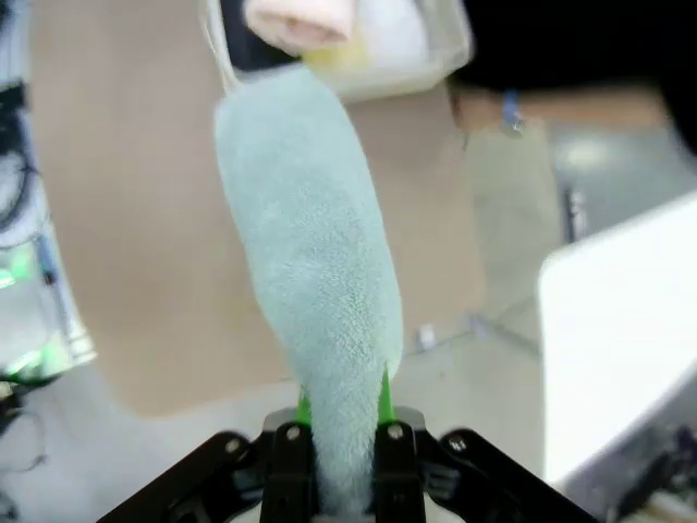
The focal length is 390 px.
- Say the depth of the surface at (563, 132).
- 172.0 cm
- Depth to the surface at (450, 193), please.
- 57.1 cm
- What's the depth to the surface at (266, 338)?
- 53.2 cm
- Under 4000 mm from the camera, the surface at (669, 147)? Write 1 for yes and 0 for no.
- 1
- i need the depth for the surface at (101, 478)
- 131.4 cm
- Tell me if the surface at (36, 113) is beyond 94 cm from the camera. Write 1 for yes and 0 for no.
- 0
